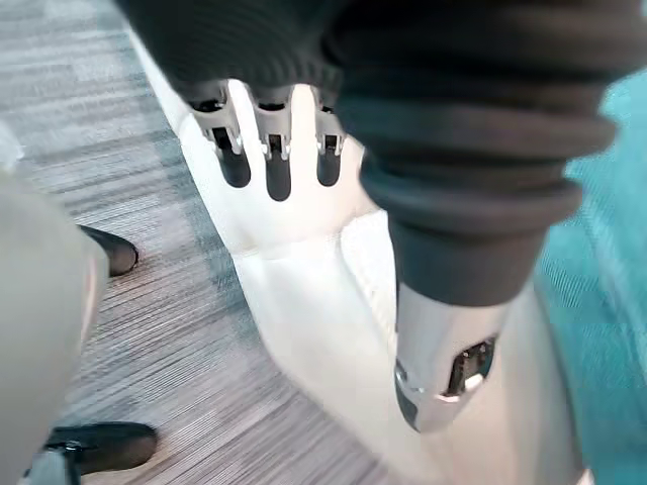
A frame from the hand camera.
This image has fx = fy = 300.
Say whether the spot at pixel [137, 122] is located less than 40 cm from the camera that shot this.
no
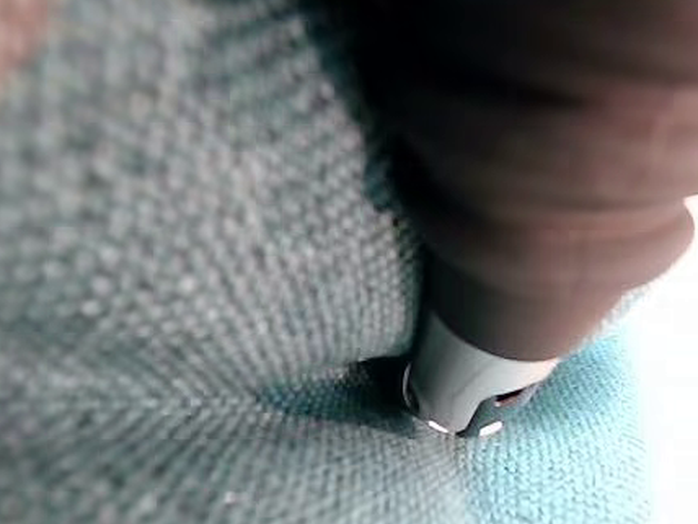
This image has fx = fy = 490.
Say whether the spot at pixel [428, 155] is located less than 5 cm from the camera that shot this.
no
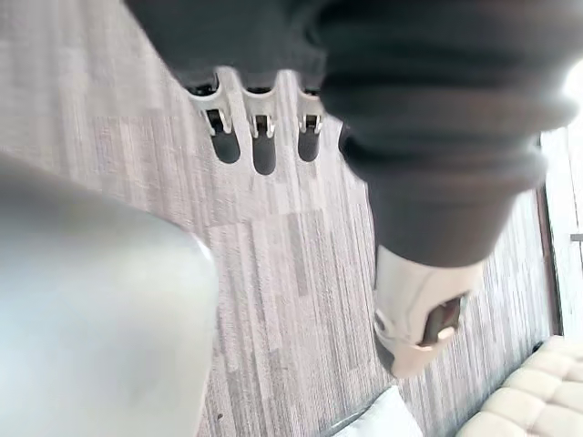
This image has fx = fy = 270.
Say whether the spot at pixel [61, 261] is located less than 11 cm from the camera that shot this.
no
